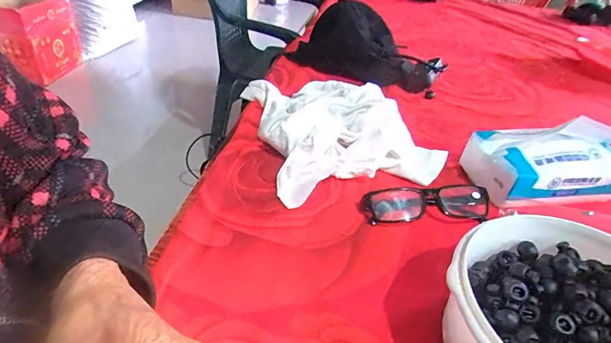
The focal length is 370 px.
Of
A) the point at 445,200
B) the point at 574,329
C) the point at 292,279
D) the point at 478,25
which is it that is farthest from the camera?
the point at 478,25

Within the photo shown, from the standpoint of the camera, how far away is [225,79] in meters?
1.102

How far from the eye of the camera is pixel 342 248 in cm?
35.6

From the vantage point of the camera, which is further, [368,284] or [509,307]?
[368,284]

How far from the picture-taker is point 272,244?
346mm

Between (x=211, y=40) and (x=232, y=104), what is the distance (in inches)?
58.06

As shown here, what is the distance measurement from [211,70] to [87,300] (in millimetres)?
2323

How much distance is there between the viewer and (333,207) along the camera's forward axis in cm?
39.9

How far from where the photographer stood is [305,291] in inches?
12.21

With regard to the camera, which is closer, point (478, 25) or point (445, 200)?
point (445, 200)

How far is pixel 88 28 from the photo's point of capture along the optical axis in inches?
67.97

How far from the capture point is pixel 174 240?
13.18 inches

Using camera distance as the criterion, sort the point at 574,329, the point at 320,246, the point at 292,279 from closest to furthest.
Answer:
the point at 574,329 → the point at 292,279 → the point at 320,246

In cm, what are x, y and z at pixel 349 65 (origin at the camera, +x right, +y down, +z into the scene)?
(8.9, -21.3, 75.1)

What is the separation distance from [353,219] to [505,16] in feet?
4.637

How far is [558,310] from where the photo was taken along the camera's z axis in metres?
0.255

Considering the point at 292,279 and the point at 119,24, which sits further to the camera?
the point at 119,24

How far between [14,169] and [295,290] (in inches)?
8.35

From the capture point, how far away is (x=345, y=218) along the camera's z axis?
1.269 ft

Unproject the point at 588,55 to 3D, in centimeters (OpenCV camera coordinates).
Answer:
(76.0, -31.1, 100.6)

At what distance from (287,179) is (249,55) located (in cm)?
80.1

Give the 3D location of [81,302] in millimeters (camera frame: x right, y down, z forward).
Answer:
(-104, 61, 174)

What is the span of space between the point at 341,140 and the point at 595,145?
0.293 meters
